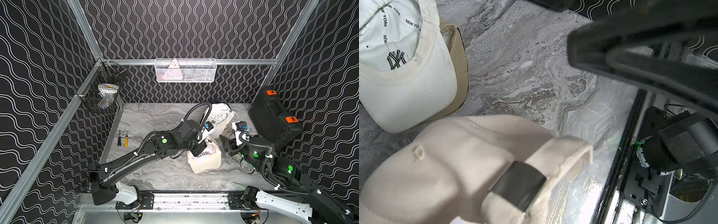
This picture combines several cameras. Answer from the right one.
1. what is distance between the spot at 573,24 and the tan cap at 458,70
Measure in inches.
12.8 in
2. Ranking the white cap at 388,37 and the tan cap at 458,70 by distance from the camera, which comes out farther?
the tan cap
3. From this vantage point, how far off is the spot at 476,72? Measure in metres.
0.453 m
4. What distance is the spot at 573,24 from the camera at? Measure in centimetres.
56.3 cm
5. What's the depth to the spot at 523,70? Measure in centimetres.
48.0 cm
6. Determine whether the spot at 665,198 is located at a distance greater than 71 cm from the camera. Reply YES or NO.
NO
